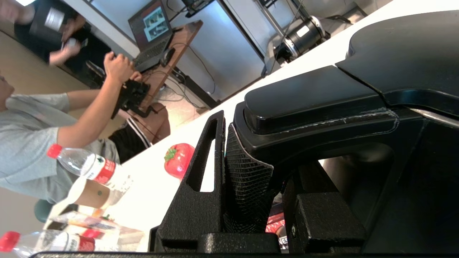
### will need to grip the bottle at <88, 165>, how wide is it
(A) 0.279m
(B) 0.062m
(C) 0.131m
B

